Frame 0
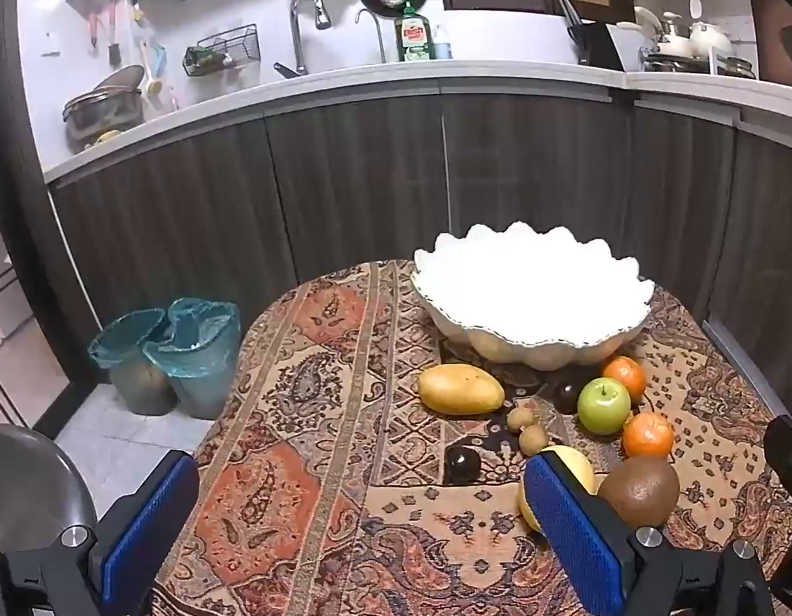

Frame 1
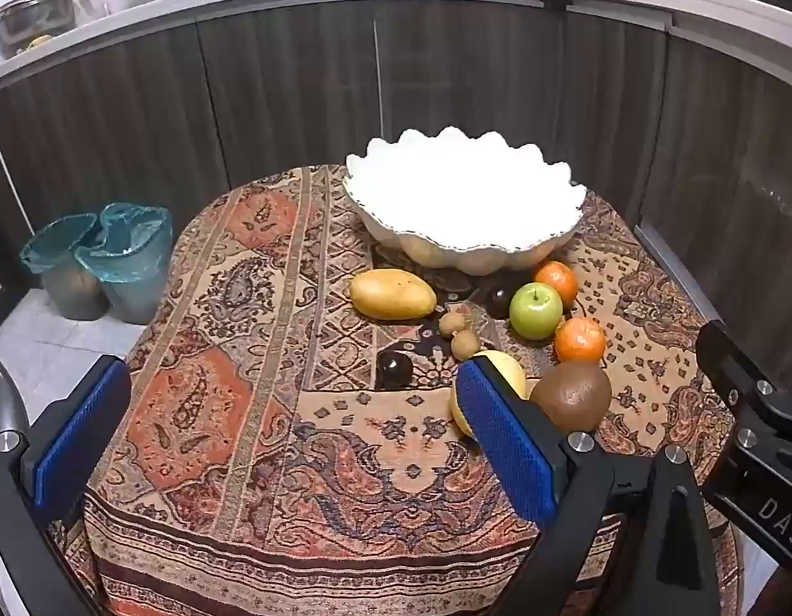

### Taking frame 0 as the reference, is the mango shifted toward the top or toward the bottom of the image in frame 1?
Toward the top.

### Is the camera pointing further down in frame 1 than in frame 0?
Yes.

